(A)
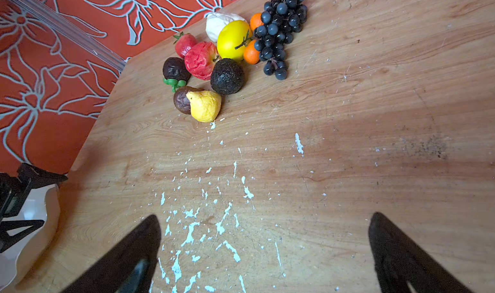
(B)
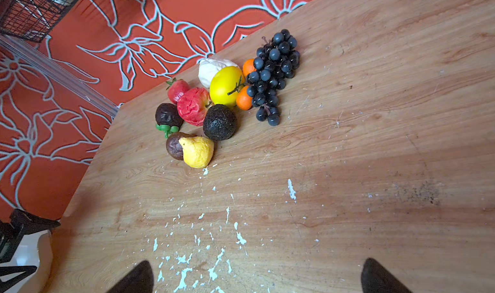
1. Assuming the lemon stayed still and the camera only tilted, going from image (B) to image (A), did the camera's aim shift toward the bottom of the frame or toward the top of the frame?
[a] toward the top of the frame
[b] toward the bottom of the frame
b
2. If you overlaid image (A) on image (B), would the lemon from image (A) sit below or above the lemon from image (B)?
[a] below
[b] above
b
